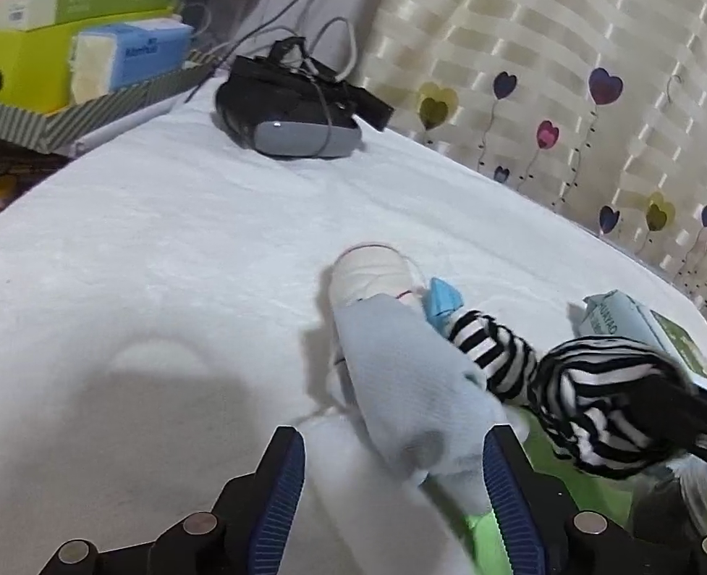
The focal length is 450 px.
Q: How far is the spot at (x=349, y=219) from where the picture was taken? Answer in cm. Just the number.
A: 34.8
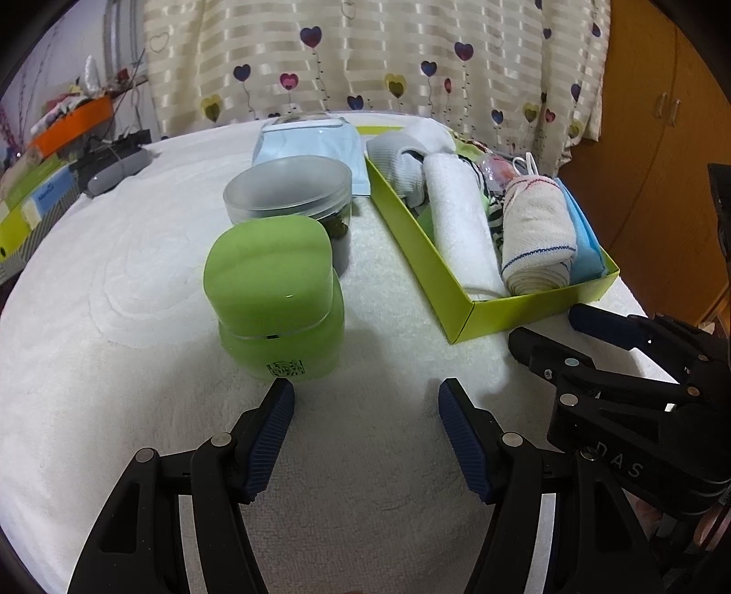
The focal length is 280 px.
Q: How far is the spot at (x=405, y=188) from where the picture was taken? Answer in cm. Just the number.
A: 16.8
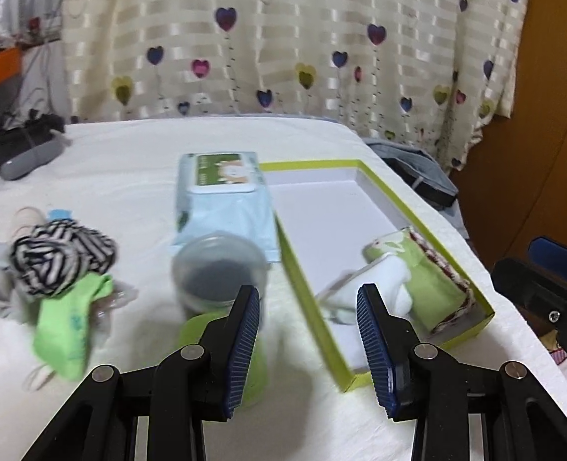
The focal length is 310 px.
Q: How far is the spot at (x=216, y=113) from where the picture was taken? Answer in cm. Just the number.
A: 76.5
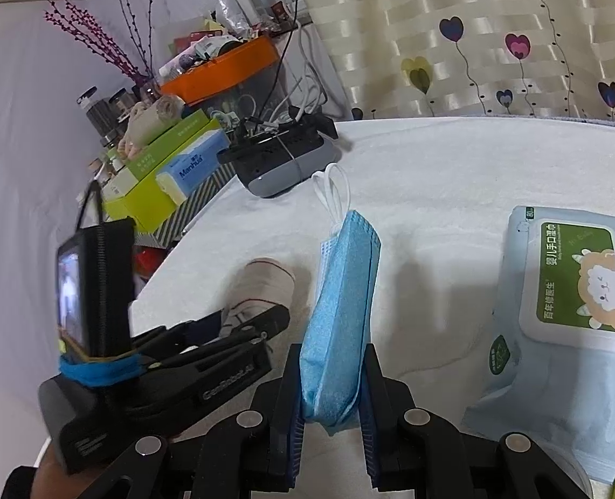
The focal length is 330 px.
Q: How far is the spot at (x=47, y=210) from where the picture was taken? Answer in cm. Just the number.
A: 83.5
